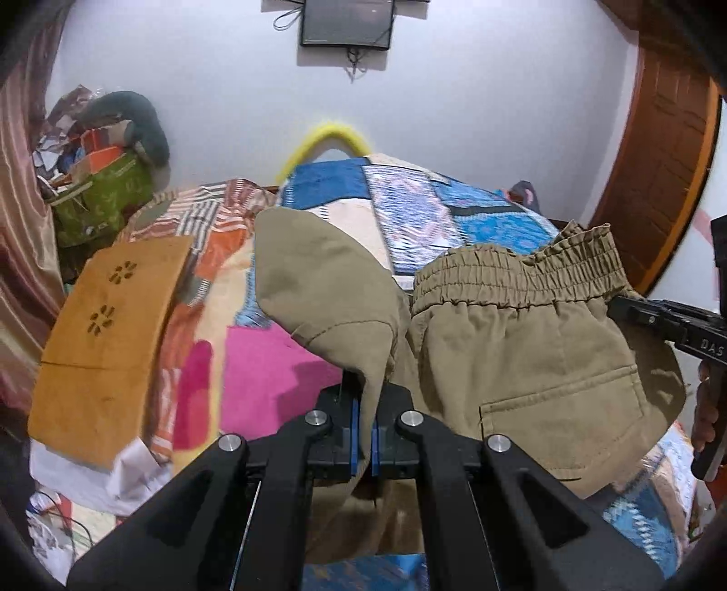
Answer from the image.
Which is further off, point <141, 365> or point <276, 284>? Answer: point <141, 365>
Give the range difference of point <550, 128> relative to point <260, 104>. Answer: 24.1cm
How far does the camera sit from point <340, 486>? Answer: 8.4cm
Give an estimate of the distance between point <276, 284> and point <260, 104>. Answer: 135.7cm
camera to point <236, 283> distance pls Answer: 45.3cm
